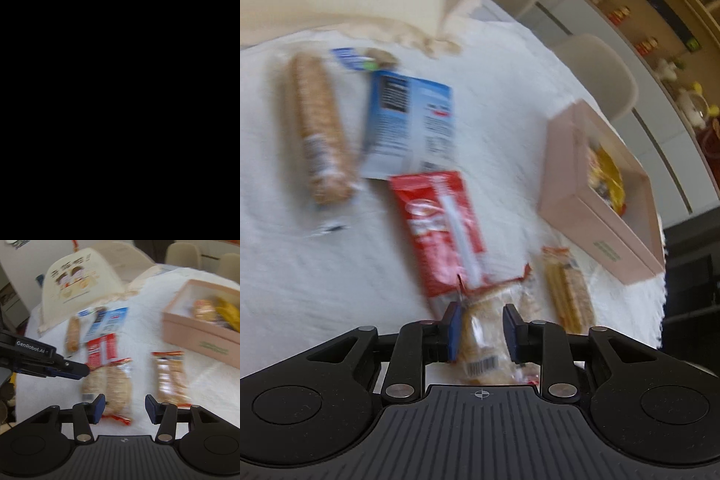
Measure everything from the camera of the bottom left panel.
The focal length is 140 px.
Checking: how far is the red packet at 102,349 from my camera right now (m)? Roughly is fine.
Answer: ~0.28m
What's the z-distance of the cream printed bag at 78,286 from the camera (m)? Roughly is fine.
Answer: ~0.46m
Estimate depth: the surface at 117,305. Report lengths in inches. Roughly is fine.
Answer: ~17in
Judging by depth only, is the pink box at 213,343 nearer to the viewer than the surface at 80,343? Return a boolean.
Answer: true
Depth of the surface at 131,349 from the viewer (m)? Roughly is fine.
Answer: ~0.28m
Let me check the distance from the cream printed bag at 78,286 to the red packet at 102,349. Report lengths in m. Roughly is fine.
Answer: ~0.34m
